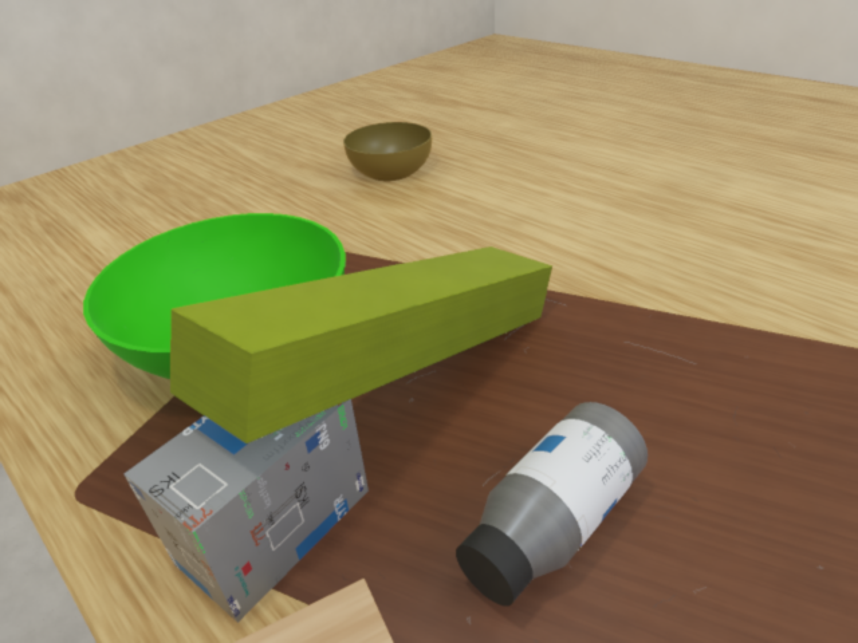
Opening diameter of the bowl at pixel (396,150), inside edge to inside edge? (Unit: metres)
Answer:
Approx. 0.087 meters
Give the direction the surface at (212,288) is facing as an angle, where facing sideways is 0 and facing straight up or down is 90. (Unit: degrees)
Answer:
Approx. 49°
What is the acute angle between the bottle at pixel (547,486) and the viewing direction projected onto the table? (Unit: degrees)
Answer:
Approx. 46°
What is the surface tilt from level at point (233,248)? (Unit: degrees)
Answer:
Approx. 63°
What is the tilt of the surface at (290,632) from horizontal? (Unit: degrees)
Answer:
Approx. 0°
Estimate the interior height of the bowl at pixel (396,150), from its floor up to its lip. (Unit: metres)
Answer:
Approx. 0.034 meters
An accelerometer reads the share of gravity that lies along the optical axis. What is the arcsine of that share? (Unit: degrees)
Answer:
Approx. 37°
